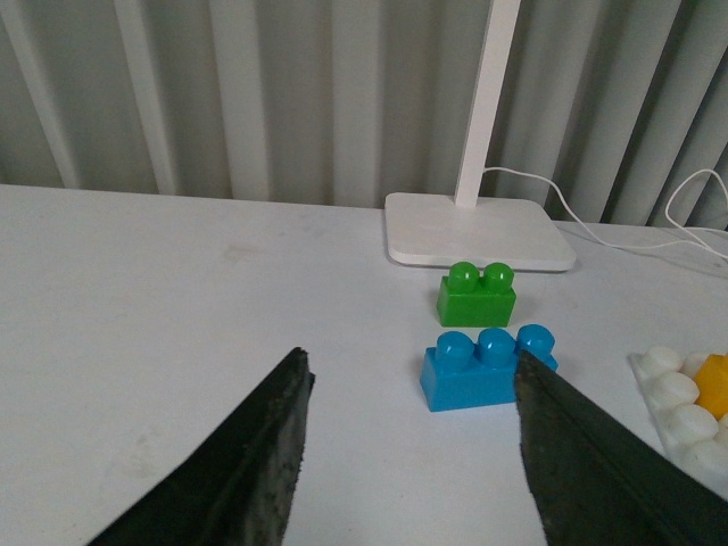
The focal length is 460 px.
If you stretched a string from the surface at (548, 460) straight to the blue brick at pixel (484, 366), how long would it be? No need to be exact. 25 centimetres.
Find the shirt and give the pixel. Not in frame.
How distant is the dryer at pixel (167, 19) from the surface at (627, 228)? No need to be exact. Not in frame.
